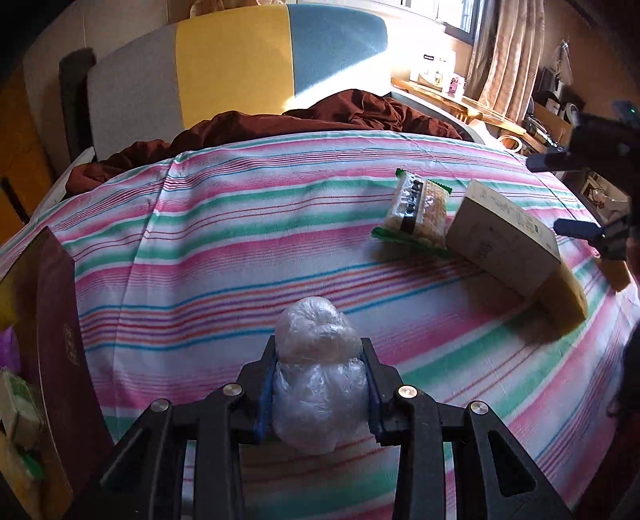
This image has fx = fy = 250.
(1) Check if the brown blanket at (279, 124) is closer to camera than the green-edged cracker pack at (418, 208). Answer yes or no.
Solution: No
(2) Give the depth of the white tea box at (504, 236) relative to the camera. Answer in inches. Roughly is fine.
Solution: 6 inches
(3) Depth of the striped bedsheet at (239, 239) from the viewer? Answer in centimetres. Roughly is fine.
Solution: 17 centimetres
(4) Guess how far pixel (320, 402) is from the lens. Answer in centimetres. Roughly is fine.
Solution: 8 centimetres
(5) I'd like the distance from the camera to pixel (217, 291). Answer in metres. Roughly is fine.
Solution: 0.15 metres
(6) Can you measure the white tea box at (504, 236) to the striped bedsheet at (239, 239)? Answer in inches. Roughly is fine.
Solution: 8 inches
